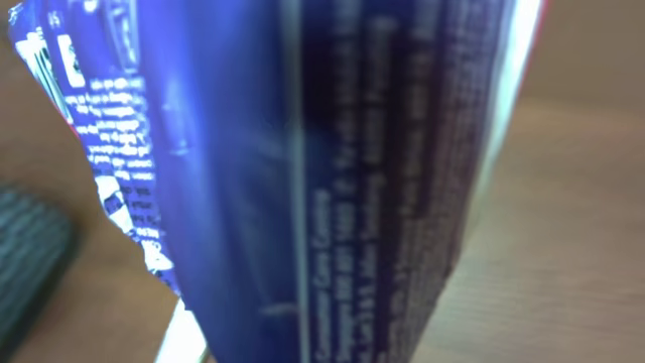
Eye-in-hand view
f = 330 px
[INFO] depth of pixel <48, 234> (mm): 560
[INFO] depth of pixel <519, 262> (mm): 403
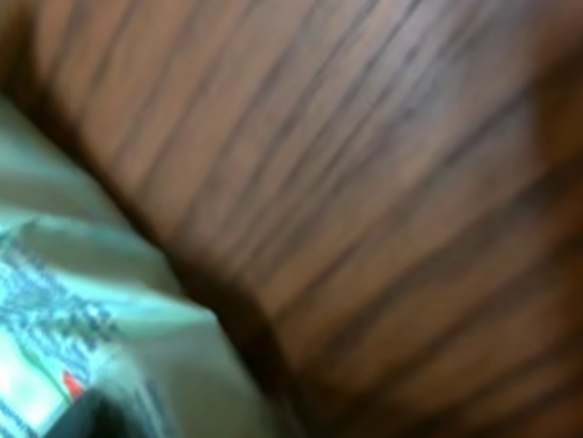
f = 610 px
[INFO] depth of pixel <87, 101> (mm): 108
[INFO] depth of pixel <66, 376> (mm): 90
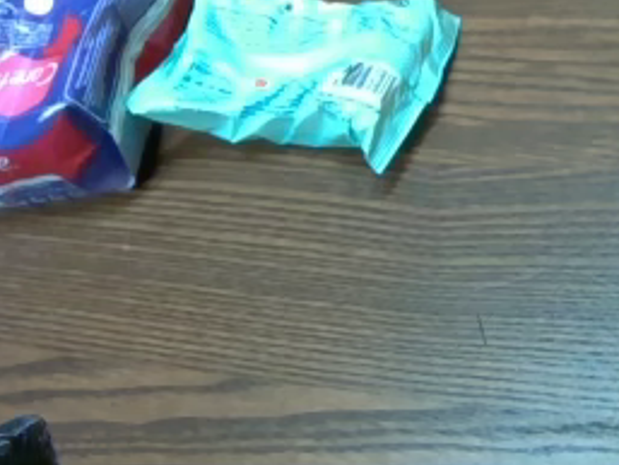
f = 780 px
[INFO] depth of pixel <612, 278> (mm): 255
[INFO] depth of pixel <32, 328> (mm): 333
